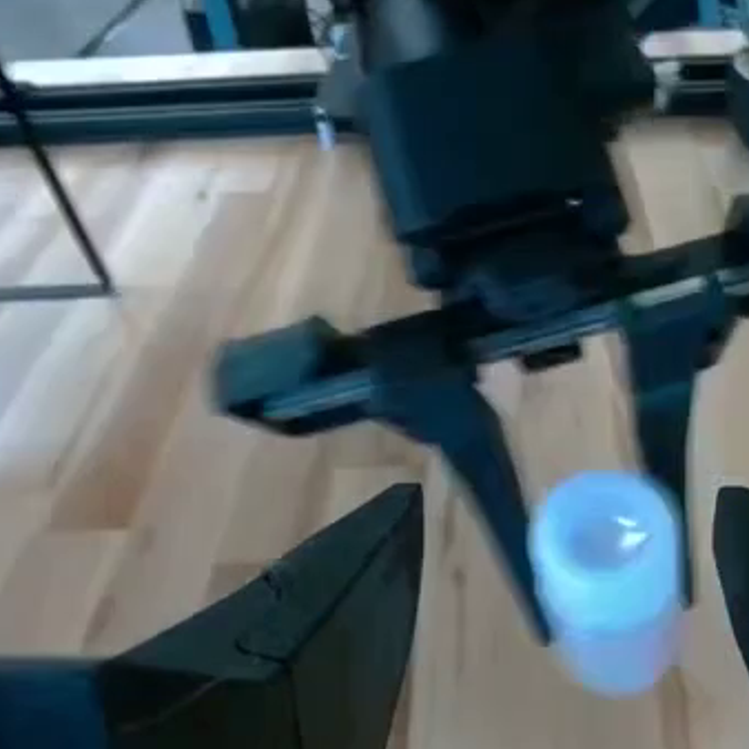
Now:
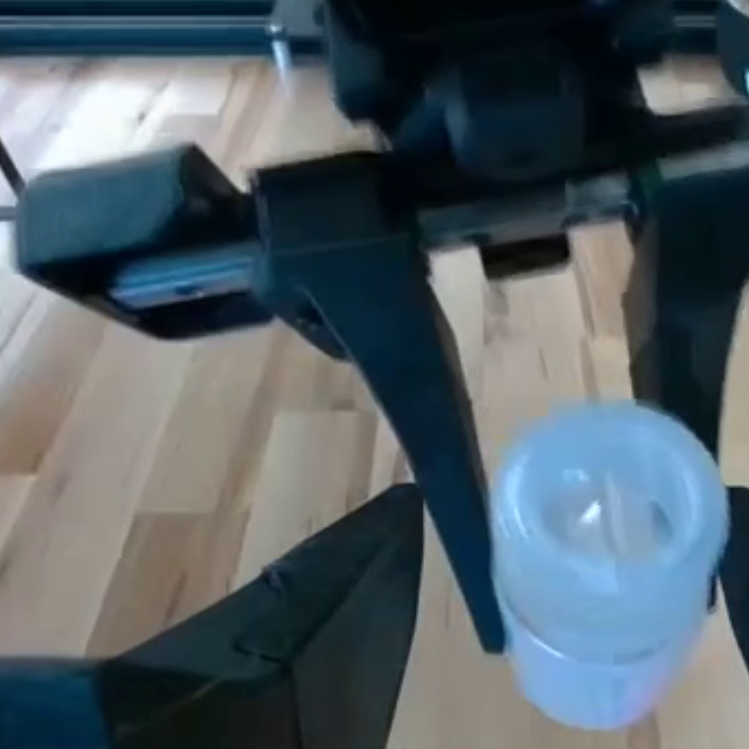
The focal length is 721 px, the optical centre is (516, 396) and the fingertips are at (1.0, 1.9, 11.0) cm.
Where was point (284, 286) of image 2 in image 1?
[388, 407]
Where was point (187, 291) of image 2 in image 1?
[313, 408]
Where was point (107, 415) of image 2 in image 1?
[188, 474]
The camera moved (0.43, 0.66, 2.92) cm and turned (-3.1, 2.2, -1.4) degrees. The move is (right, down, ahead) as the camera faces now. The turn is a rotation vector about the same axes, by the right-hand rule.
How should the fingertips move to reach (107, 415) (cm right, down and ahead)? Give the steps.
Same point in image 1: (188, 474)
Lens distortion: small
Without the rotation = (188, 474) rotated by (3.1, -2.2, 1.4) degrees = (154, 427)
Shift in x = 154 - 107 = 47 px
Pixels from centre = 154 - 516 = -362 px
Depth = (focal length · move right - pixels from centre · move ahead) / shift = (721 · 0.43 - (-362) · 2.92) / 47 = (310.03 - (-1057.04)) / 47 = 1367.07 / 47 = 29.1 cm
Right of the camera ≈ -16.7 cm
Down from the camera ≈ 0.8 cm
Offset = (right, down, depth) - fingertips = (-16.7, 0.8, 29.1) - (1.0, 1.9, 11.0) = (-17.7, -1.1, 18.1) cm
Would the fingertips close on that exact spot? no
